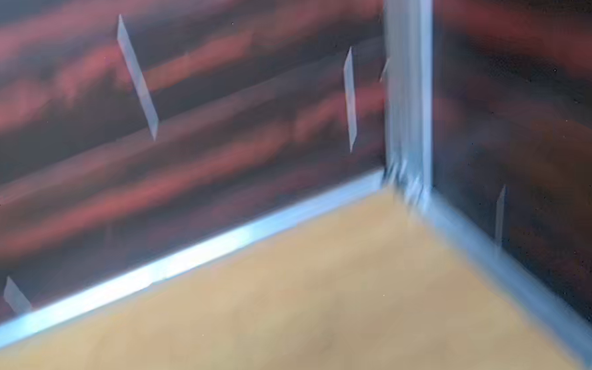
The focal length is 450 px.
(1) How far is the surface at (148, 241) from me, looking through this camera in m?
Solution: 0.520
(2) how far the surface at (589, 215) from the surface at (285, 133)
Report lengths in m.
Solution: 0.282
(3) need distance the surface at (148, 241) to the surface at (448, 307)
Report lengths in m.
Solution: 0.325
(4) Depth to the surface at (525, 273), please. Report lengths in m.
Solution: 0.450
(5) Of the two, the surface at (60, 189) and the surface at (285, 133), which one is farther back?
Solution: surface at (285, 133)
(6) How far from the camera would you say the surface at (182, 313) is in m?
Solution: 0.464
